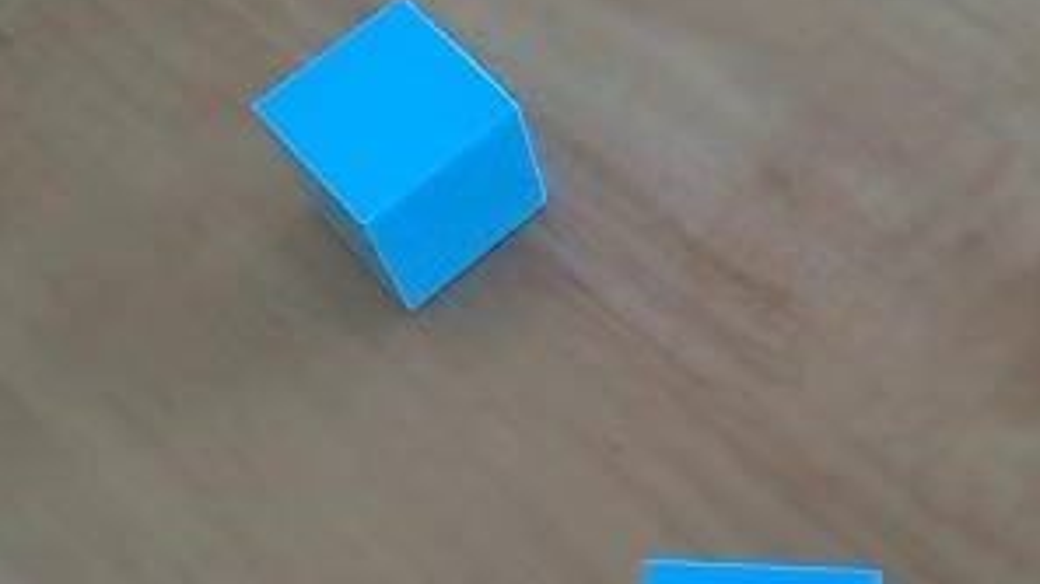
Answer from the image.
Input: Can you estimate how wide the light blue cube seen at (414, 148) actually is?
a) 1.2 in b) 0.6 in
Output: a
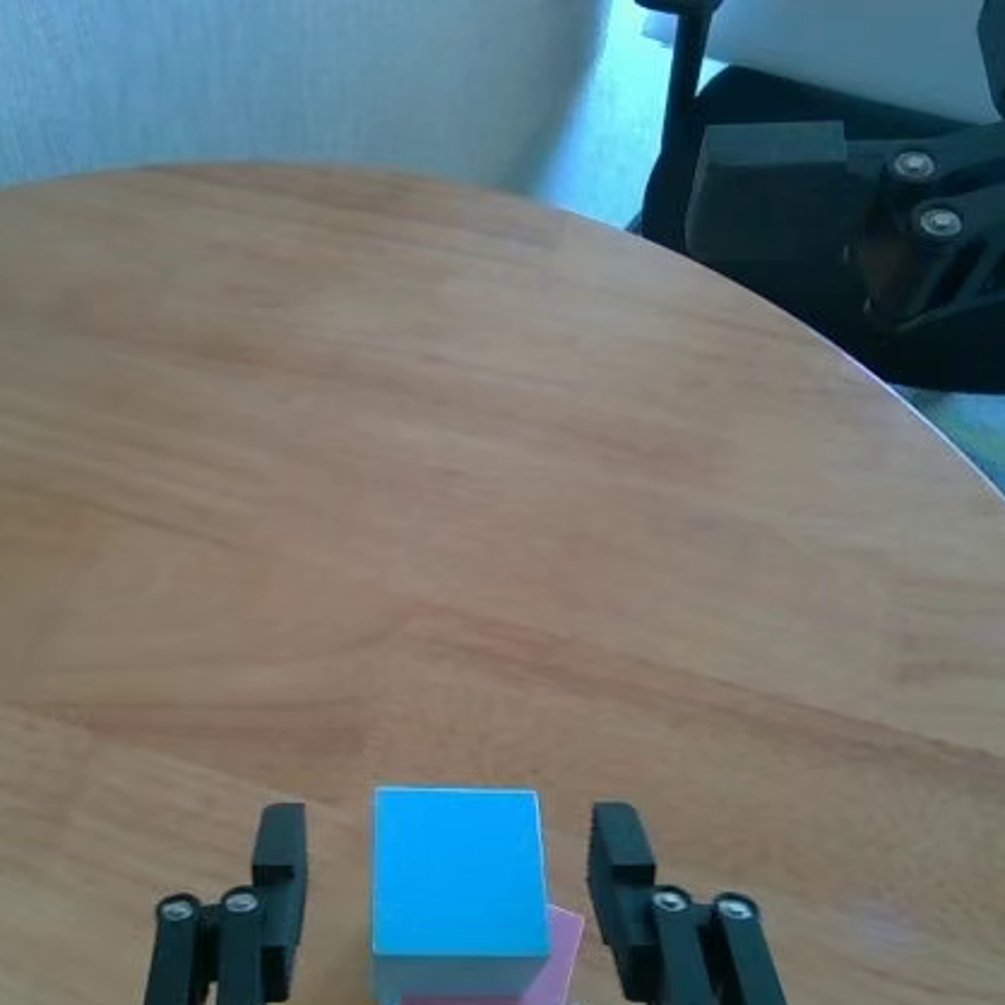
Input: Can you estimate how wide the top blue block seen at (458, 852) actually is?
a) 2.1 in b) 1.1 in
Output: b
